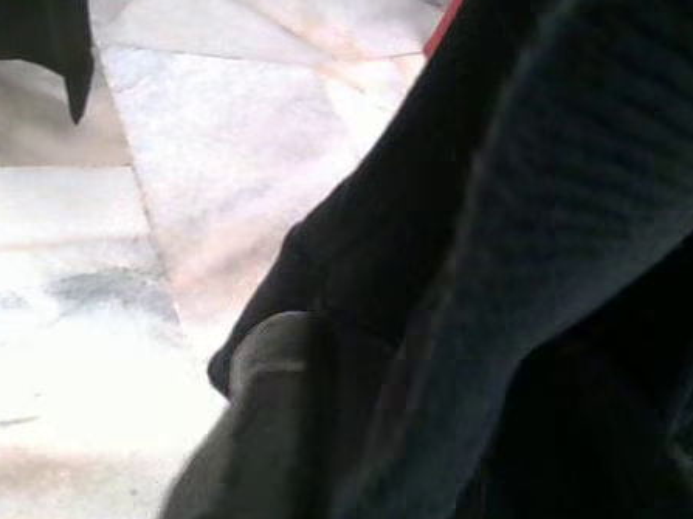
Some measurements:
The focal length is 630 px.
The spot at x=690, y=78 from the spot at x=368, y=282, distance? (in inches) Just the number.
2.1

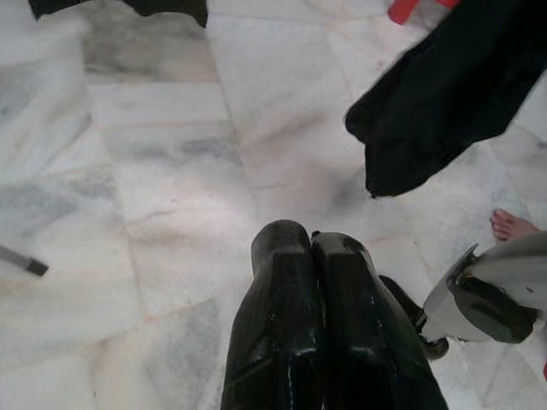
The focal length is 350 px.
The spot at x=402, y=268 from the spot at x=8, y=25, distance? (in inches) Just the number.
43.8

